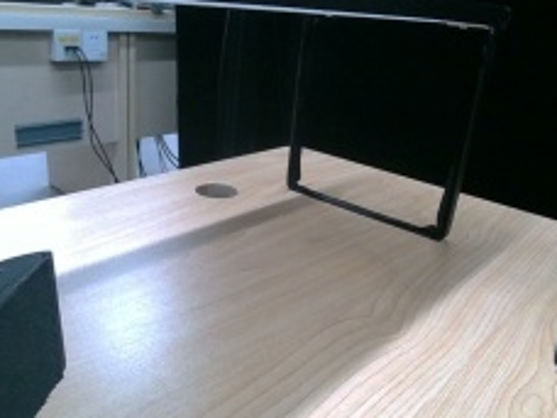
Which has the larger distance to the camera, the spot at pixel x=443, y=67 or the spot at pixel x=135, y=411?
The spot at pixel x=443, y=67 is deeper.

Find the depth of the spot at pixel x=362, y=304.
Looks like 16.7 inches.

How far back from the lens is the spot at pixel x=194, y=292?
16.5 inches or so.

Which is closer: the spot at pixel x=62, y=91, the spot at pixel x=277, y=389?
The spot at pixel x=277, y=389, I think.

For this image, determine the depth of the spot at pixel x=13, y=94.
The camera is 59.0 inches from the spot at pixel x=13, y=94.

